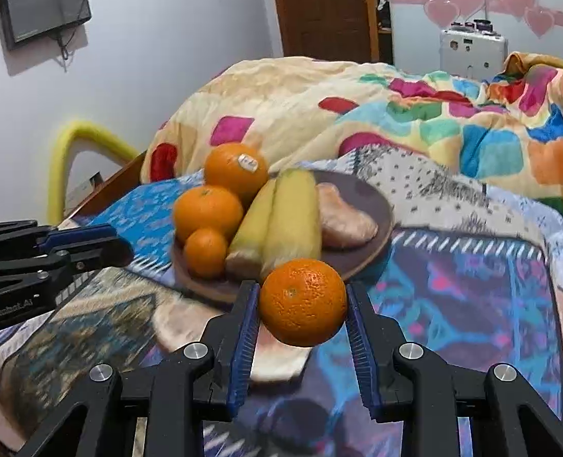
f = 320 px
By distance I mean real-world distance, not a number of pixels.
### What's the distance between pixel <319, 288> and pixel <508, 181>? Roughly is fine.
449 millimeters

### What's the distance between pixel <170, 99> and pixel <306, 9>? Roughly is fine.
1519 millimeters

### What's the distance between pixel <297, 178> and pixel <350, 142>? Roughly is fine.
247 millimeters

### From the camera's point of view, which is nearer: pixel <319, 288> or pixel <553, 129>?
pixel <319, 288>

### depth from camera for pixel <350, 142>
Roughly is fine.
461 millimeters

